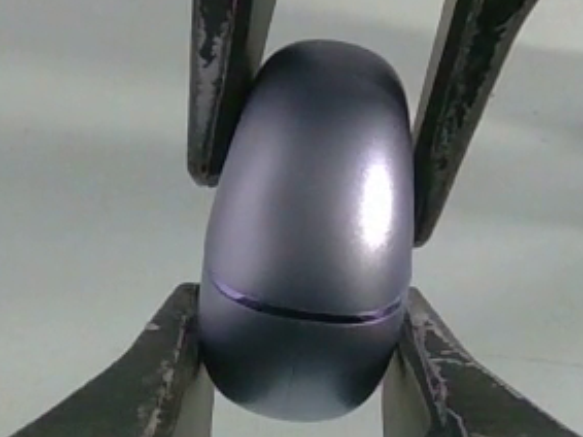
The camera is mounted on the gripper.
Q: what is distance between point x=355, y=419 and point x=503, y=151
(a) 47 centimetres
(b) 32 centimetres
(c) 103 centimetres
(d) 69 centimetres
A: a
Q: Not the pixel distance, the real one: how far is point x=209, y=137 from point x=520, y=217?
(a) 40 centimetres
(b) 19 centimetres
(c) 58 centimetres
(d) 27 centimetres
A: a
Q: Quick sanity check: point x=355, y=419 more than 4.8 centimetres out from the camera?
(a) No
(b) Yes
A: b
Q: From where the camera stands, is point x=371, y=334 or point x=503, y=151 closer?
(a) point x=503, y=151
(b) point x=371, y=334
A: b
